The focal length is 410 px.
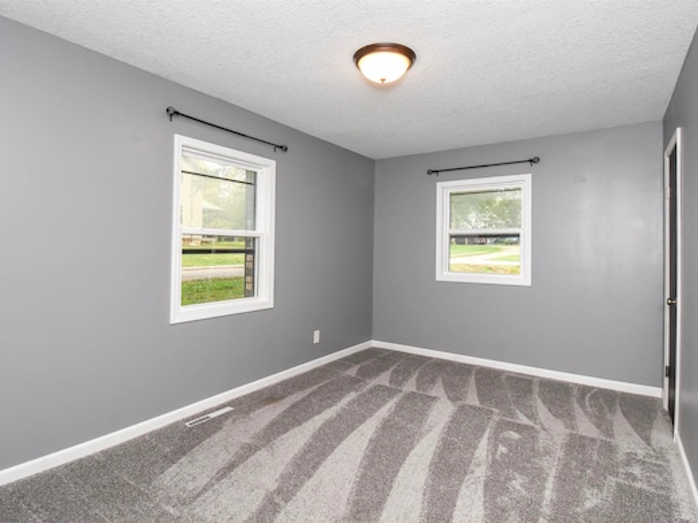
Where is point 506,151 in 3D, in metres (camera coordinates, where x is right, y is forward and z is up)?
(1.68, 4.45, 1.19)

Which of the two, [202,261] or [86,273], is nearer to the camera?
[86,273]

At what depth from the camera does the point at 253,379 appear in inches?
143

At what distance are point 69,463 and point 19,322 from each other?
890 mm

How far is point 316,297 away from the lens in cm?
441

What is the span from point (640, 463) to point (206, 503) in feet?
8.28

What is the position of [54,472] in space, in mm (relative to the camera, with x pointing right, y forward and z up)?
(-1671, 2252, -1197)

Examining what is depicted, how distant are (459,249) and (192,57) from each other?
11.3ft

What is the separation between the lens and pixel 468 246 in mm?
4799

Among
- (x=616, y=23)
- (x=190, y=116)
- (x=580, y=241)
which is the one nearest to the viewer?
(x=616, y=23)

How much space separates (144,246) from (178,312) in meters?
0.55

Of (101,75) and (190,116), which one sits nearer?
(101,75)

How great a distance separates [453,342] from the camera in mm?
4781

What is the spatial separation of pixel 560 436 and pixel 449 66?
8.57ft

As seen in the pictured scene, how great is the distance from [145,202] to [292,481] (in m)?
2.02

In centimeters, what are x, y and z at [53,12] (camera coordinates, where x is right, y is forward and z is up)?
(-154, 207, 130)

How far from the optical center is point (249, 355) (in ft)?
11.8

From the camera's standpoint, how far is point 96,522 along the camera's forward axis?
1.86m

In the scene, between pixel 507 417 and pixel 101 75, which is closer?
pixel 101 75

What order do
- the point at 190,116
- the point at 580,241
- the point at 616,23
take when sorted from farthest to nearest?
the point at 580,241
the point at 190,116
the point at 616,23

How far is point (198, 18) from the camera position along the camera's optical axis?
213cm

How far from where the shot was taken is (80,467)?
2.32m

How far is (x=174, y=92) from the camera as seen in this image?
2919mm
